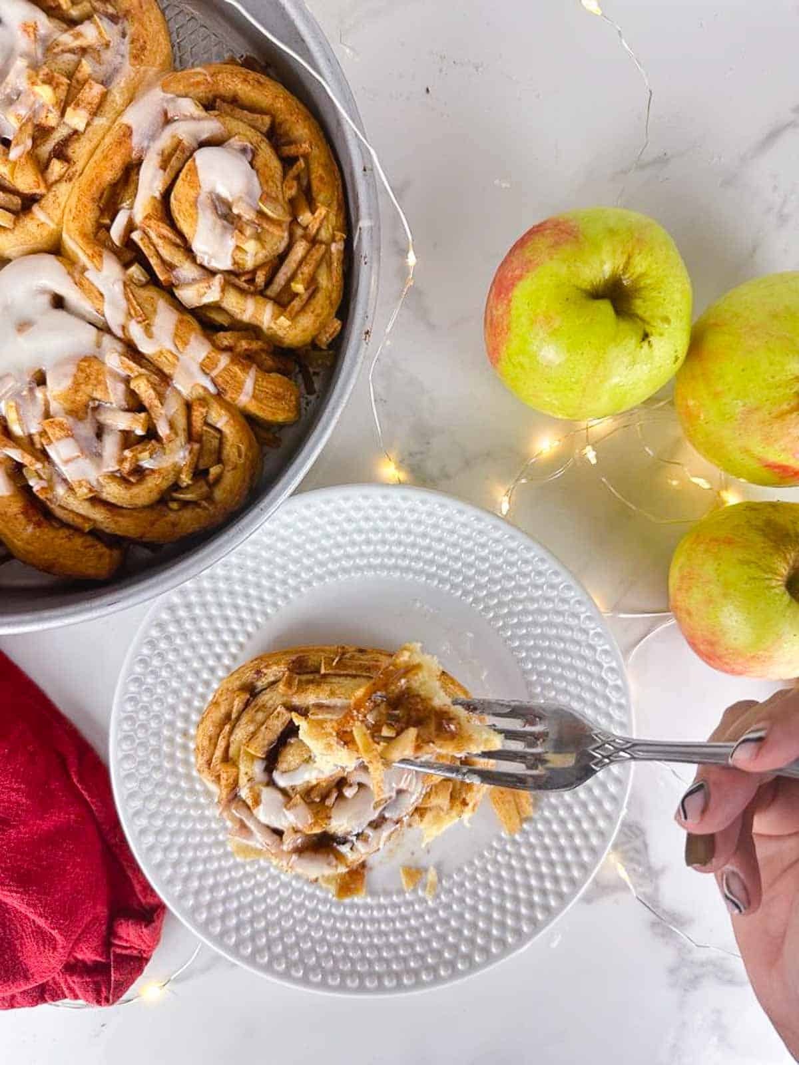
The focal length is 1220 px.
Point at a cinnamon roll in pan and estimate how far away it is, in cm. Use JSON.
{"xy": [220, 206], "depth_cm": 42.9}
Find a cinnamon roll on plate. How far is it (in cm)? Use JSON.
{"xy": [337, 756], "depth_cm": 46.2}
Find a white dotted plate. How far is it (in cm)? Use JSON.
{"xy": [375, 605], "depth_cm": 51.0}
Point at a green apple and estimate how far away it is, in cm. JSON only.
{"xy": [589, 313], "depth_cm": 44.7}
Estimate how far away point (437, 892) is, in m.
0.51
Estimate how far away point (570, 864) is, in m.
0.50
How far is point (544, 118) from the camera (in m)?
0.51
